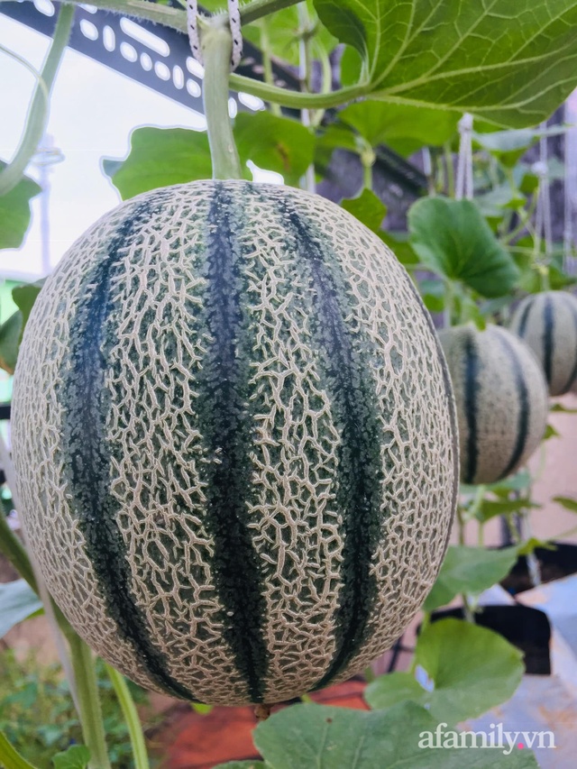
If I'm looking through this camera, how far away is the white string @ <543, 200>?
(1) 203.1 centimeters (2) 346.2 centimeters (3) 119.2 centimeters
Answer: (3)
